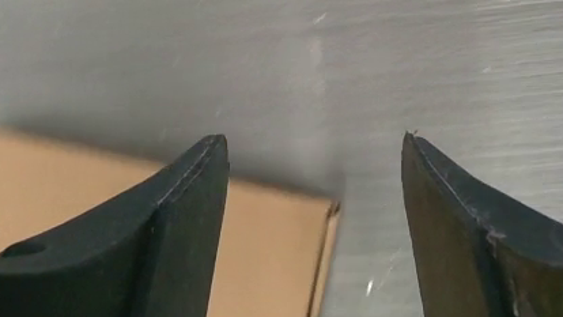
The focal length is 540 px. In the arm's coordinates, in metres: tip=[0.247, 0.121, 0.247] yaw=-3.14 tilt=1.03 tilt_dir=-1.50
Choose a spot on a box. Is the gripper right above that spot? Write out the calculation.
Box: pixel (3, 188)
Where the gripper would land: (350, 155)
Error right in the image ≈ -0.218 m
Error up in the image ≈ -0.023 m
Image right, in the arm's axes = (cos(yaw), sin(yaw)) = (cos(-3.14), sin(-3.14)) = (-1.000, -0.002)
Image up, in the arm's axes = (-sin(yaw), cos(yaw)) = (0.002, -1.000)
Move = error right × image right + error up × image up = -0.218 × (-1.000, -0.002) + (-0.023) × (0.002, -1.000) = (0.218, 0.023) m
Goal = tip + move = (0.247, 0.121) + (0.218, 0.023) = (0.465, 0.144) m
Distance to move = √(0.218² + 0.023²) = 0.219 m
Lined up (within 0.02 m)? 0.219 ≥ 0.02, so no
